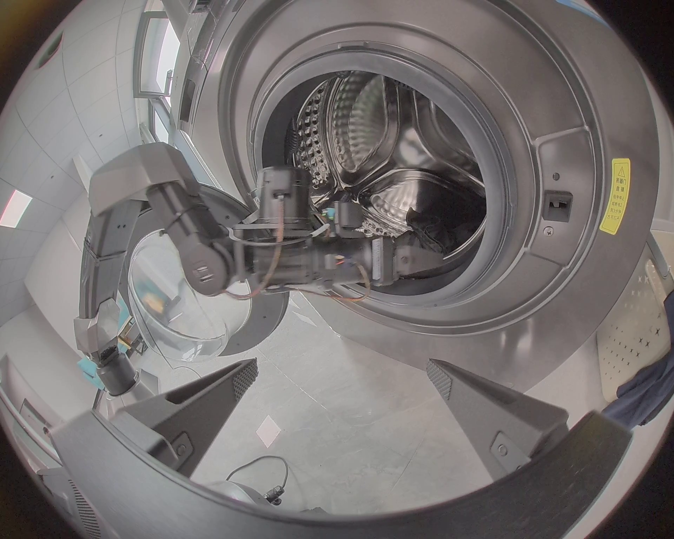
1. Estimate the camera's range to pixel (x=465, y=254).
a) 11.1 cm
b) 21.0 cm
b
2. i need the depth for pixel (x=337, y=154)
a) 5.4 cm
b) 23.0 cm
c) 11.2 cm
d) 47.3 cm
d
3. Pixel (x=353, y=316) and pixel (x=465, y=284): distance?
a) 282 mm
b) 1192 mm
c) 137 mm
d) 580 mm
a
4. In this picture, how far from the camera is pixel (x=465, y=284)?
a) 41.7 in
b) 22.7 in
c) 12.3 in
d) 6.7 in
d
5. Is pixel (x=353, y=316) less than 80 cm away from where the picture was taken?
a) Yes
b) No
a
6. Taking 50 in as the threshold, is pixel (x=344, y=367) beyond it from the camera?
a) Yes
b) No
b
